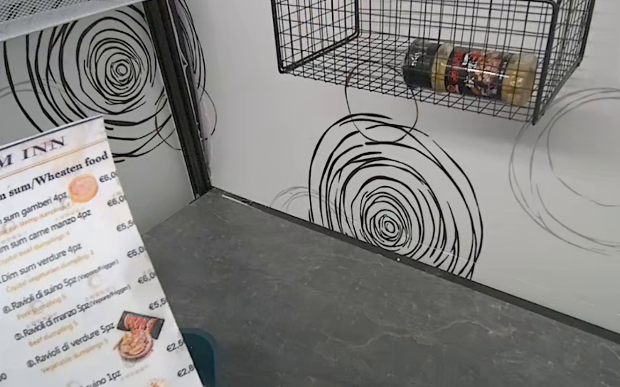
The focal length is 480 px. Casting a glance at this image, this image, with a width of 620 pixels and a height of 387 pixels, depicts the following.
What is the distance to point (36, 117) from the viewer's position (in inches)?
29.66

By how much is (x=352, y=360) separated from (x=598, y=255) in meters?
0.327

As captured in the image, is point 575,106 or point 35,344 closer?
point 35,344

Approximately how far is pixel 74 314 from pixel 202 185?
0.799m

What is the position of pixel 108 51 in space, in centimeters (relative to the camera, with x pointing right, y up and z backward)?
(-33.1, 21.7, -82.0)

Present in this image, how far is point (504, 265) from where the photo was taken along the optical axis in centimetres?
66.0

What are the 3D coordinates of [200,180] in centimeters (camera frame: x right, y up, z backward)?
(-22.5, 2.2, -100.4)

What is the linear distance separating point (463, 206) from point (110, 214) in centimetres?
54.2

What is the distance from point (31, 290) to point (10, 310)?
0.012 meters

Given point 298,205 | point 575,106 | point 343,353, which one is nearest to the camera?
point 575,106

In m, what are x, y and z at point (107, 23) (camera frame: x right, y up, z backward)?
(-0.328, 0.256, -0.810)

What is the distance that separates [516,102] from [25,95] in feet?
2.260

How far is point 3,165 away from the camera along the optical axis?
23.5 centimetres

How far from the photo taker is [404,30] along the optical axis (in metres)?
0.573

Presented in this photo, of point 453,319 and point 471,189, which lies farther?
point 471,189

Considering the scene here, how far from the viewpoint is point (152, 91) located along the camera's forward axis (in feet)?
2.949

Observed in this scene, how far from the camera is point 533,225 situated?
0.612 meters

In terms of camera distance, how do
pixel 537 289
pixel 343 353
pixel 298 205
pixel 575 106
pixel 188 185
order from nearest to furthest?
pixel 575 106 → pixel 343 353 → pixel 537 289 → pixel 298 205 → pixel 188 185

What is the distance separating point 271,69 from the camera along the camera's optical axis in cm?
80.2

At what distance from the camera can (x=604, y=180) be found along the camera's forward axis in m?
0.538

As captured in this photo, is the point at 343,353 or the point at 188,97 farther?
the point at 188,97

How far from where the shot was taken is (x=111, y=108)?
2.770 feet

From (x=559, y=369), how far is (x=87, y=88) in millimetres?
788
